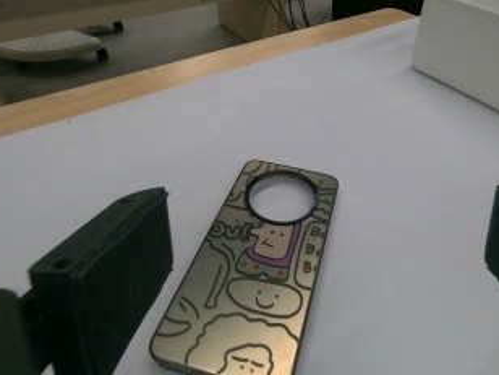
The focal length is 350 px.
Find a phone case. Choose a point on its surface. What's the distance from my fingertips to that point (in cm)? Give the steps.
Where the fingertips would meet: at (323, 200), depth ≈ 11.2 cm
Phone case: at (251, 278), depth ≈ 21.1 cm
Forward = object depth - fingertip depth = 21.1 - 11.2 = 9.9 cm
Right of the fingertips ≈ -3.4 cm
Down from the fingertips ≈ 5.3 cm
Distance = √(forward² + right² + down²) = √(9.9² + (-3.4)² + 5.3²) = 11.7 cm
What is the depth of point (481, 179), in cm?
29.8
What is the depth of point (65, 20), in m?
1.167
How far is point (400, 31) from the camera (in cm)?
52.7
